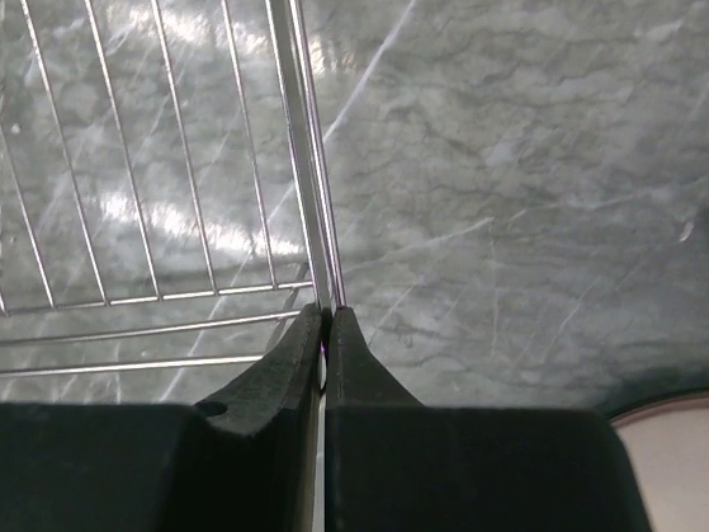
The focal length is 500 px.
Judging from the image, how far is the surface at (506, 480) from the surface at (47, 170), in cm?
Answer: 29.2 cm
Find the distance between the surface at (707, 326) and the surface at (373, 232). Give it in cm.
Answer: 15.8 cm
what is distance of the surface at (373, 232) to the camera
Give it in cm.
Answer: 24.0 cm
The surface at (502, 92) or the surface at (47, 170): which one is farther away from the camera?
Answer: The surface at (47, 170)
